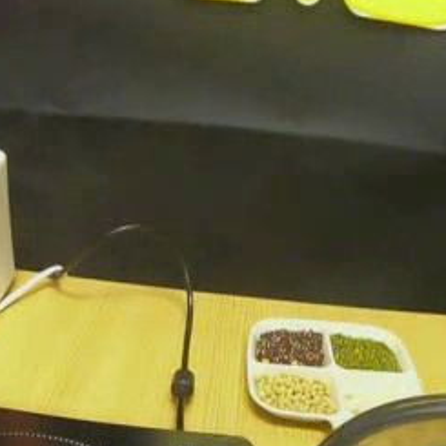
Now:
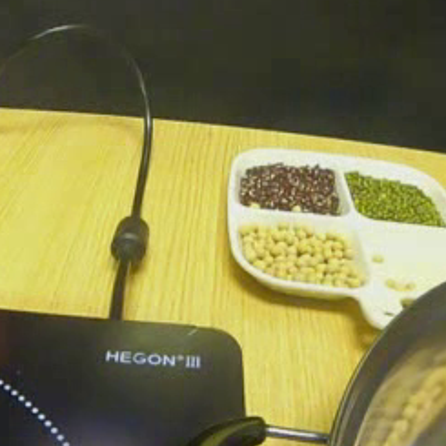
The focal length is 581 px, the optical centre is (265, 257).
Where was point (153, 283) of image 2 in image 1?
[198, 411]
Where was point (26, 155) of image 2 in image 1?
[102, 317]
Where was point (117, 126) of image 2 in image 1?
[166, 298]
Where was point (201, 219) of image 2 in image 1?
[229, 370]
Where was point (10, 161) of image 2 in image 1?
[91, 321]
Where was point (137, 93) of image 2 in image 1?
[181, 277]
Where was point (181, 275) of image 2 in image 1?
[216, 407]
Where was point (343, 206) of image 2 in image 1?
[326, 360]
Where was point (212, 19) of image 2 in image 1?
[234, 205]
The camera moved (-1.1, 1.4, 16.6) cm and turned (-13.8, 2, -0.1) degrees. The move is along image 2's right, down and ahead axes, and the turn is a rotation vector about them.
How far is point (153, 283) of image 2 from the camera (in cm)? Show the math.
Same point in image 1: (198, 411)
Lens distortion: too large to triangulate
Depth ≈ 28.8 cm
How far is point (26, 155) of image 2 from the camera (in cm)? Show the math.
Same point in image 1: (102, 317)
Lens distortion: too large to triangulate
Depth ≈ 38.9 cm
